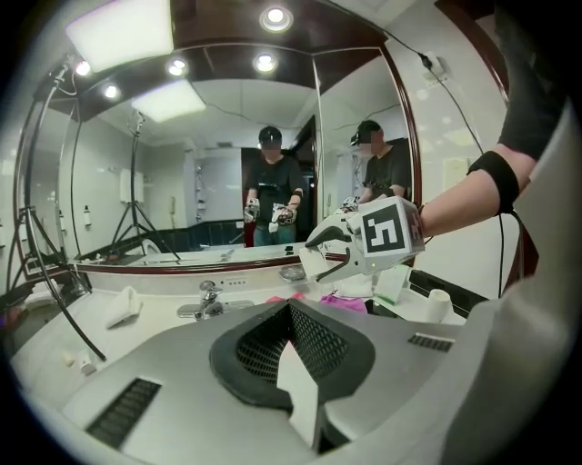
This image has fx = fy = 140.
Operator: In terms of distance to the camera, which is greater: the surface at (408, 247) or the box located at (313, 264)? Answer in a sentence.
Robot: Seen from the camera, of the surface at (408, 247) and the box located at (313, 264) the further one is the box located at (313, 264).
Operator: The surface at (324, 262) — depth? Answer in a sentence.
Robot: The range from the camera to the surface at (324, 262) is 26.8 cm.
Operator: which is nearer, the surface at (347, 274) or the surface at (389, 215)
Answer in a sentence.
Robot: Comparing the surface at (347, 274) with the surface at (389, 215), the nearer to the camera is the surface at (389, 215).
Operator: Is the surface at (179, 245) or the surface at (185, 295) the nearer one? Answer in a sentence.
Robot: Between the surface at (185, 295) and the surface at (179, 245), the nearer to the camera turns out to be the surface at (185, 295).
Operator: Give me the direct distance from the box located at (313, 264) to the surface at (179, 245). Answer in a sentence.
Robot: The vector from the box located at (313, 264) to the surface at (179, 245) has a length of 207.0 cm.
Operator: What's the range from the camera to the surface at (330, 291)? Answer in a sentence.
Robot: The surface at (330, 291) appears at a camera distance of 45.4 cm.
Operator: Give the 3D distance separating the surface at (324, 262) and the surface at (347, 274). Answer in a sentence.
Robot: The estimated distance from the surface at (347, 274) to the surface at (324, 262) is 5.9 cm.
